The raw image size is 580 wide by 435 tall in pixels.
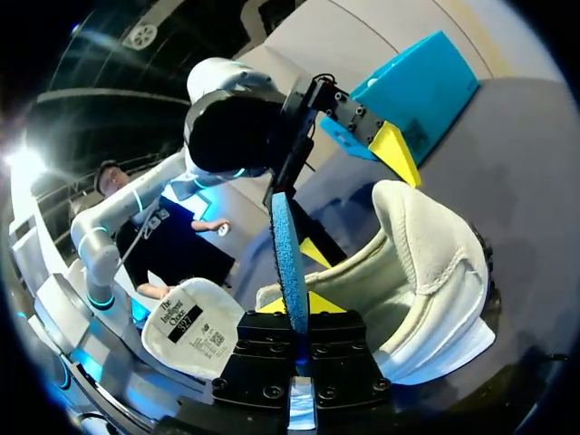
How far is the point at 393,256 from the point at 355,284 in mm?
33

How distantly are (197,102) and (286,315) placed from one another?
15.2 centimetres

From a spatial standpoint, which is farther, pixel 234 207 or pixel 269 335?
pixel 234 207

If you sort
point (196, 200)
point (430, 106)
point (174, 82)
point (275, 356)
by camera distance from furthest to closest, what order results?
1. point (174, 82)
2. point (196, 200)
3. point (430, 106)
4. point (275, 356)

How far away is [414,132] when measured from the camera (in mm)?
227

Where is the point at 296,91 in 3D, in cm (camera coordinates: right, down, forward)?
(-0.4, -9.5, 11.5)

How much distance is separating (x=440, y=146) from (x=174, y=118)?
222.03 inches

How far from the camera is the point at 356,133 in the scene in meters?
0.103

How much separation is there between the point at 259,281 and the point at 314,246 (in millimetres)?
387

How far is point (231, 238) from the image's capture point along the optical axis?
6.603ft

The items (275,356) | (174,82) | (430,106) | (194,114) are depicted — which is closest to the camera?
(275,356)

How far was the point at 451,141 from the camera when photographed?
0.674 ft

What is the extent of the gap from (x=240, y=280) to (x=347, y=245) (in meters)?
0.522

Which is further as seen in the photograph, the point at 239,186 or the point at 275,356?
the point at 239,186

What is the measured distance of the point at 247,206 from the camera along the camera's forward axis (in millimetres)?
2004

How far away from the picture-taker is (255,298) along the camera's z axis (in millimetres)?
437

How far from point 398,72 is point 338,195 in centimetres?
29.9

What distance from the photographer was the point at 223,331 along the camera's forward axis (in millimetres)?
120

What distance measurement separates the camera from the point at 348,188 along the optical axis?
0.416 metres

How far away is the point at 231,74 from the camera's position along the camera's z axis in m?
0.152

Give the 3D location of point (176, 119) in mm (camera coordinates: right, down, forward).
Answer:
(-3329, -2739, 3670)

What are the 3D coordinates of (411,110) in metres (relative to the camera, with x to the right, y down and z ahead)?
(0.162, -0.167, 0.212)

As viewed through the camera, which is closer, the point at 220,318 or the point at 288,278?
the point at 288,278
